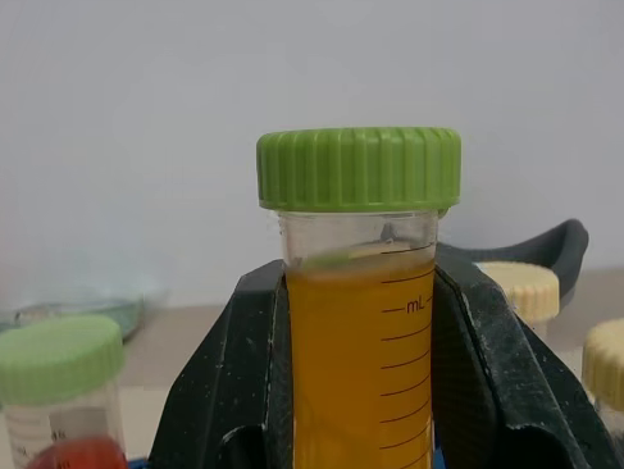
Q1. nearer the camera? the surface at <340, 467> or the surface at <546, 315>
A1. the surface at <340, 467>

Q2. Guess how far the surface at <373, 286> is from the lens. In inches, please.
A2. 3.1 inches

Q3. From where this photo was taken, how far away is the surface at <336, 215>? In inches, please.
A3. 3.0 inches

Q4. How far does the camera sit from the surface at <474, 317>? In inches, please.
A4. 2.8 inches

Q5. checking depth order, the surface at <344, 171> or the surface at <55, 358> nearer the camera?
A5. the surface at <344, 171>

